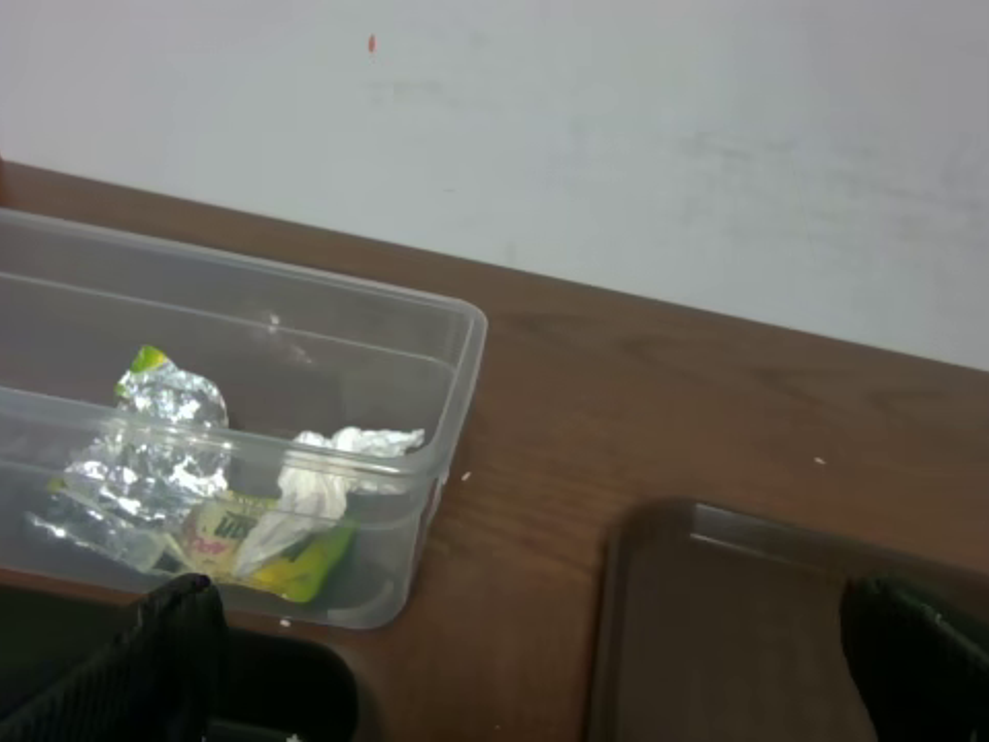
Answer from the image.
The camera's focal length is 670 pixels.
Operator: Is the yellow-green wrapper at x=279, y=547 on the gripper's right or left side?
Robot: left
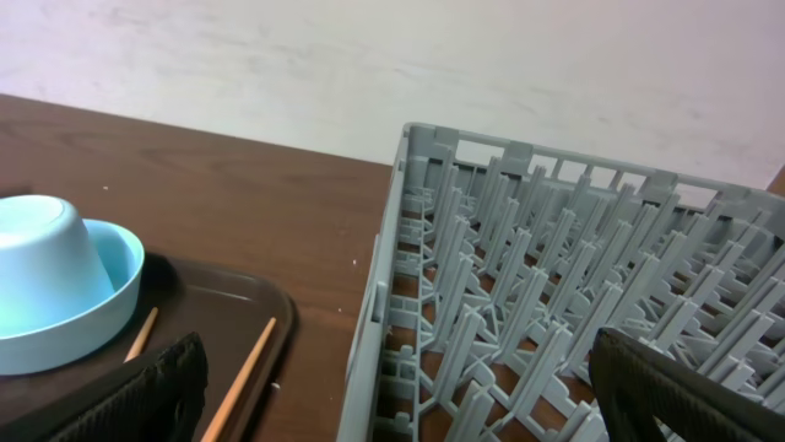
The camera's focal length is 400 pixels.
Operator: Is the chopstick at x=243, y=377 on the gripper's right or left side?
Robot: left
